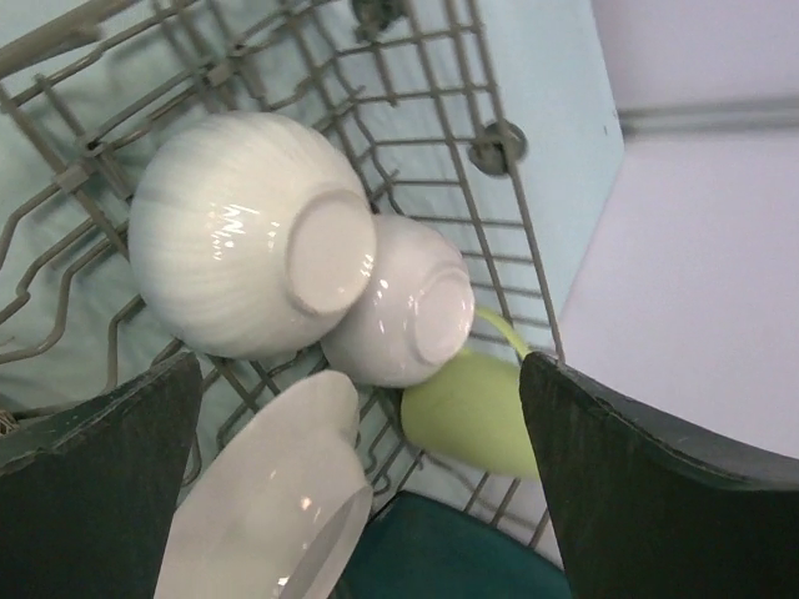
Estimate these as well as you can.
The separation between the fingertips and the dish rack located at <368, 68> measures 9.2 inches.
